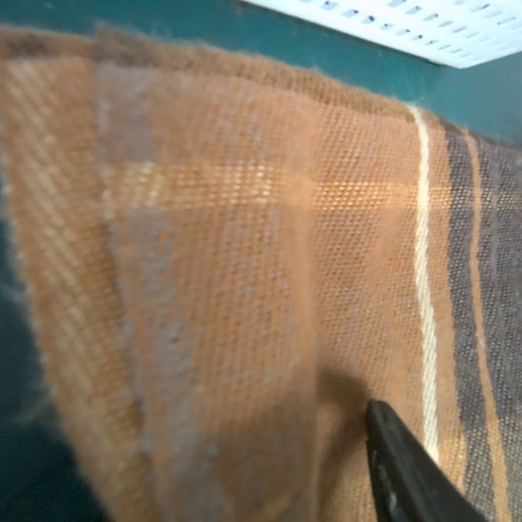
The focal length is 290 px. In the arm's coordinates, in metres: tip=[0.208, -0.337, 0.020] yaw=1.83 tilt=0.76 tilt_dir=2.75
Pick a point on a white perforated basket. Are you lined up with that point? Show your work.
White perforated basket: pixel (460, 33)
Spot straight below the gripper: (294, 421)
Error right in the picture ≈ 0.082 m
Error up in the picture ≈ 0.153 m
Picture right, in the arm's axes = (cos(yaw), sin(yaw)) = (cos(1.83), sin(1.83)) = (-0.256, 0.967)
Picture up, in the arm's axes = (-sin(yaw), cos(yaw)) = (-0.967, -0.256)
Move = error right × picture right + error up × picture up = 0.082 × (-0.256, 0.967) + 0.153 × (-0.967, -0.256) = (-0.169, 0.040) m
Goal = tip + move = (0.208, -0.337) + (-0.169, 0.040) = (0.039, -0.297) m
Distance to move = √((-0.169)² + 0.040²) = 0.174 m
Lined up (within 0.02 m)? 0.174 ≥ 0.02, so no
